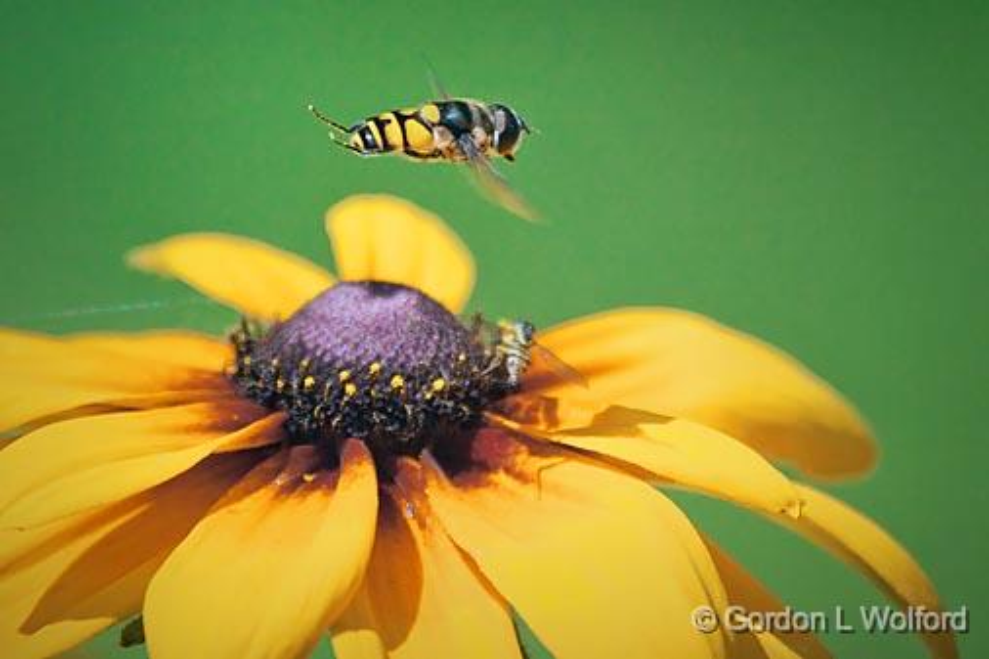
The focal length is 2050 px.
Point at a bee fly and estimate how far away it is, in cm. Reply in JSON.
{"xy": [444, 139], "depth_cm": 11.0}
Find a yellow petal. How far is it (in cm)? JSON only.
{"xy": [714, 384], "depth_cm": 12.4}
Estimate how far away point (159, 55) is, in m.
0.135
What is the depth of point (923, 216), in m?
0.152
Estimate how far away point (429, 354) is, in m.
0.118
